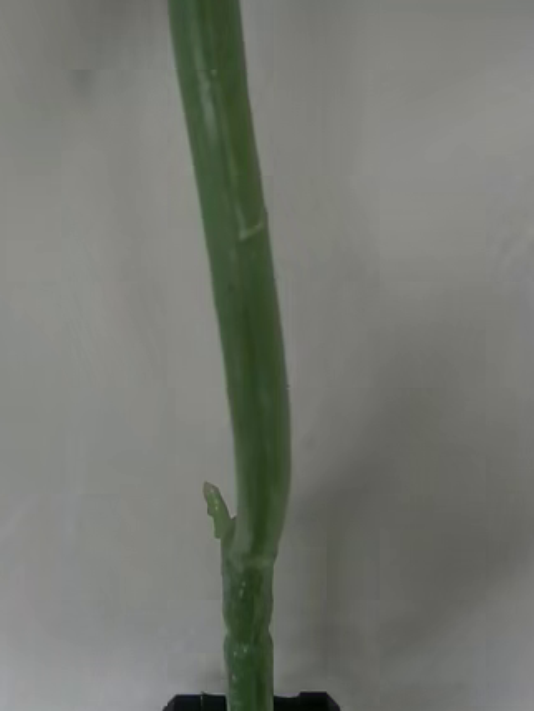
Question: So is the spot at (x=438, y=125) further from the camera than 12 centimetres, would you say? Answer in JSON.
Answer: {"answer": false}

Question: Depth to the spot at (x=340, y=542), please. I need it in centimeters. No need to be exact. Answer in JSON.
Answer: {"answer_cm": 9}

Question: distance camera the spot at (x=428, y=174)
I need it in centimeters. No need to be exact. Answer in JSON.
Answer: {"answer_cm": 7}

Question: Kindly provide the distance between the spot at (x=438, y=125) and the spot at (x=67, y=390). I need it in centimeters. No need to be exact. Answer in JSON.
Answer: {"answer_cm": 6}

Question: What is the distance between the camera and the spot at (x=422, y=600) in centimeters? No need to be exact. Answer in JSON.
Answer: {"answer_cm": 10}

